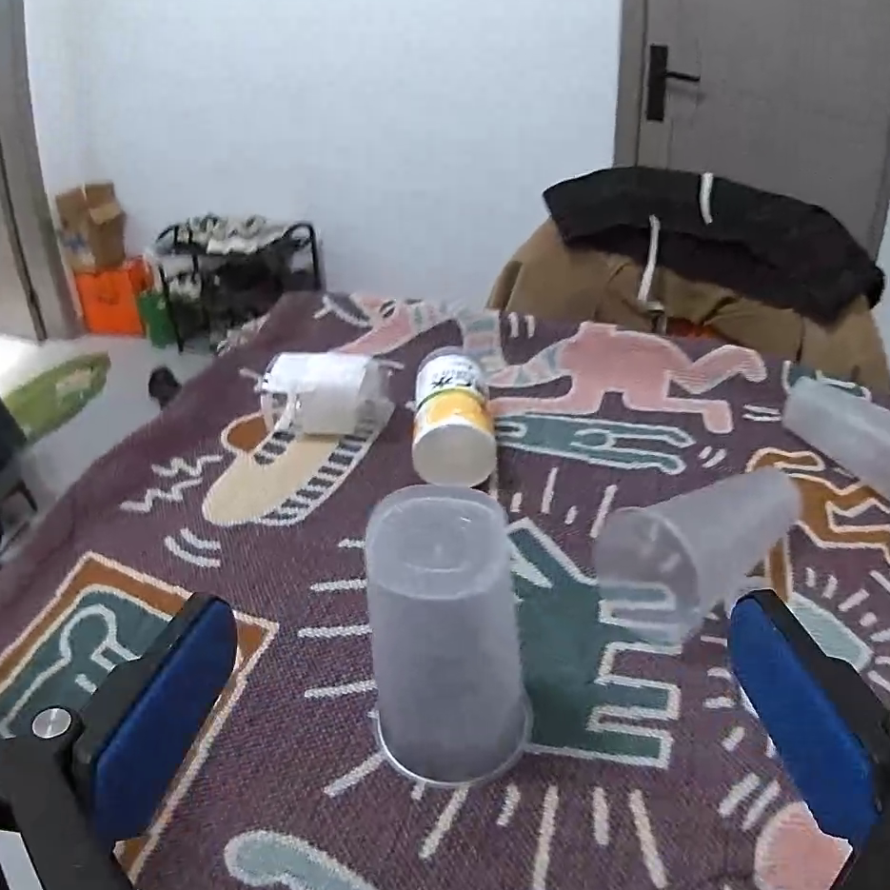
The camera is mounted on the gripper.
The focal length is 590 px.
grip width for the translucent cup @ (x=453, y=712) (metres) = 0.06
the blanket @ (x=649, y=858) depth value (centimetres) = 23
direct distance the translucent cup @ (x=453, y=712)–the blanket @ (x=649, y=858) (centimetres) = 13
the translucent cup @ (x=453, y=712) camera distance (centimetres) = 24
